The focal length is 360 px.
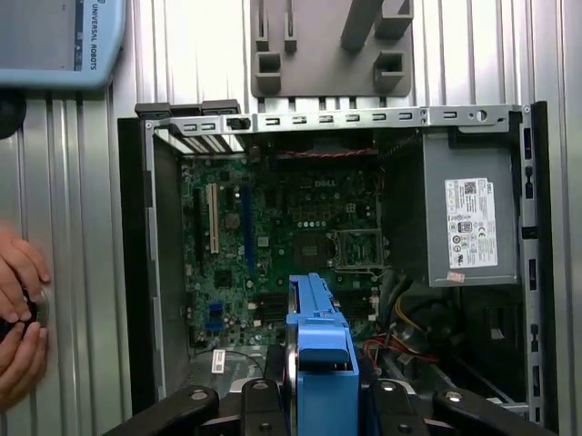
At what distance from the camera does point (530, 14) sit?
0.47 meters

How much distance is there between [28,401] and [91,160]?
327 millimetres

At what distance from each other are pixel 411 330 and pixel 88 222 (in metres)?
0.44

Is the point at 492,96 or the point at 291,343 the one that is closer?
the point at 291,343

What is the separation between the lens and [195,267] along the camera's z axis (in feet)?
1.47

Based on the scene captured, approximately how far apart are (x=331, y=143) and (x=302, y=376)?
0.23 m

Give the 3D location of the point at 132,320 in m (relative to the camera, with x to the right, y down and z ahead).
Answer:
(-0.131, 0.080, 0.295)

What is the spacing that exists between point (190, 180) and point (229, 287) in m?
0.14

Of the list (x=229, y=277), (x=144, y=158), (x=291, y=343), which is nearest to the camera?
(x=291, y=343)

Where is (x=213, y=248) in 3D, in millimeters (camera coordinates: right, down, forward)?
(-94, 31, 434)

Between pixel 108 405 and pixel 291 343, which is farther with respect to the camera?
pixel 108 405

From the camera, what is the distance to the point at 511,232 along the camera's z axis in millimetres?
311

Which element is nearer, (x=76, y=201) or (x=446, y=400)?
(x=446, y=400)

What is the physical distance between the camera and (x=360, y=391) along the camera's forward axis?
0.12 metres

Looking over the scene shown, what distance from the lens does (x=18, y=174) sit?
462 mm

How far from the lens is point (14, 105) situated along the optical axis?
1.489 feet

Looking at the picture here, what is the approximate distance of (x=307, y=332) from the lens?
129 millimetres

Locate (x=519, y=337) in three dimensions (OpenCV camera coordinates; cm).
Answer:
(19.9, 10.0, 30.9)

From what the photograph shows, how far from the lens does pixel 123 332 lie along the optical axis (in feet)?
1.54

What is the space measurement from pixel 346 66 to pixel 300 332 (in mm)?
416

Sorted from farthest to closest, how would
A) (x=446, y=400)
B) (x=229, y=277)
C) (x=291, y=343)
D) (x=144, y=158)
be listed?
(x=229, y=277) → (x=144, y=158) → (x=291, y=343) → (x=446, y=400)

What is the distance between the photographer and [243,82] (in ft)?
1.53

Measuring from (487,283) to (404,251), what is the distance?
0.285ft
